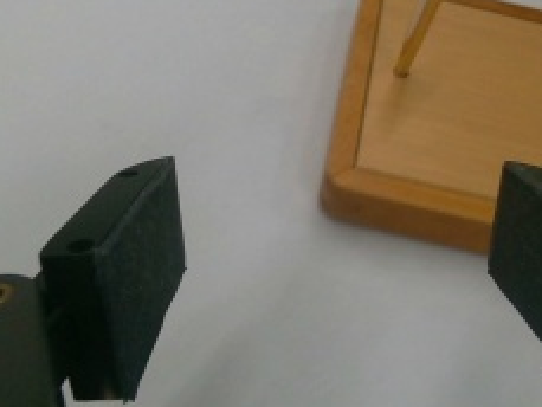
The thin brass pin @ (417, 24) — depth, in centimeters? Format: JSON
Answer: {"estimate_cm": 17.9}
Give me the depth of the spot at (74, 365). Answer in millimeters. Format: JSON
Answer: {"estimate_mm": 75}
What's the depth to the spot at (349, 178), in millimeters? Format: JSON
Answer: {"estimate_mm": 161}
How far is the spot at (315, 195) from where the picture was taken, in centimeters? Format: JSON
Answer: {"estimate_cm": 17.9}
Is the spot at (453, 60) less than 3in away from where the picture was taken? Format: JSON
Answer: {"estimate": false}
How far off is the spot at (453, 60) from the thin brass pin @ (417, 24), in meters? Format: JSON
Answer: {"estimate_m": 0.025}
